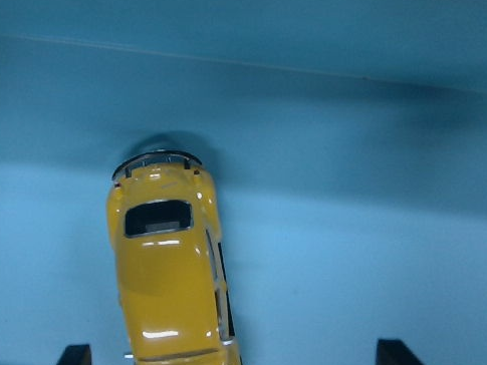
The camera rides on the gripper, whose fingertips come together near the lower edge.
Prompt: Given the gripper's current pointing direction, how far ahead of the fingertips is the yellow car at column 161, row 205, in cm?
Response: About 3.0 cm

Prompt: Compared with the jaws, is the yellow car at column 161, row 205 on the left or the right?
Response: Left

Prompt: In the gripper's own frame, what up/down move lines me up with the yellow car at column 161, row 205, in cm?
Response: Up: 4.9 cm

